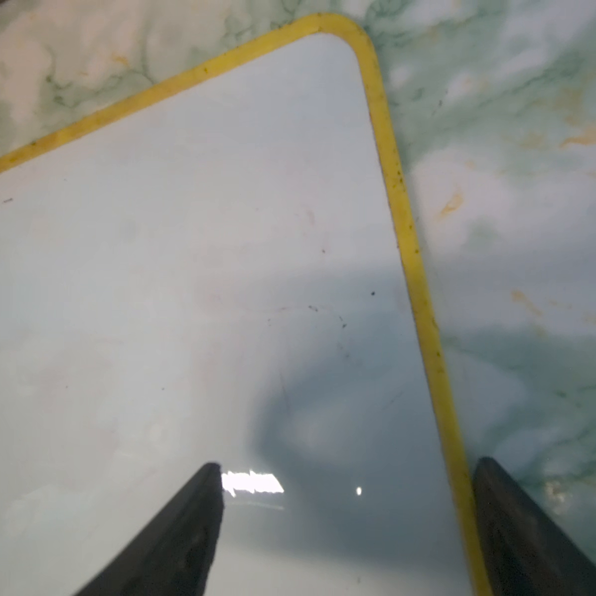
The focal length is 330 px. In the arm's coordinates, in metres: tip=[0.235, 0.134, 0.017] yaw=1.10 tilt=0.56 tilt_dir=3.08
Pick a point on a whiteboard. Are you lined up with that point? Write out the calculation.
Whiteboard: pixel (141, 311)
Where the gripper would land: (345, 462)
Gap right in the image ≈ -0.079 m
Gap up in the image ≈ 0.044 m
Image right, in the arm's axes = (cos(yaw), sin(yaw)) = (cos(1.10), sin(1.10)) = (0.454, 0.891)
Image up, in the arm's axes = (-sin(yaw), cos(yaw)) = (-0.891, 0.454)
Move = gap right × image right + gap up × image up = -0.079 × (0.454, 0.891) + 0.044 × (-0.891, 0.454) = (-0.075, -0.050) m
Goal = tip + move = (0.235, 0.134) + (-0.075, -0.050) = (0.160, 0.084) m
Distance to move = √((-0.075)² + (-0.050)²) = 0.090 m
Lined up (within 0.02 m)? 0.090 ≥ 0.02, so no
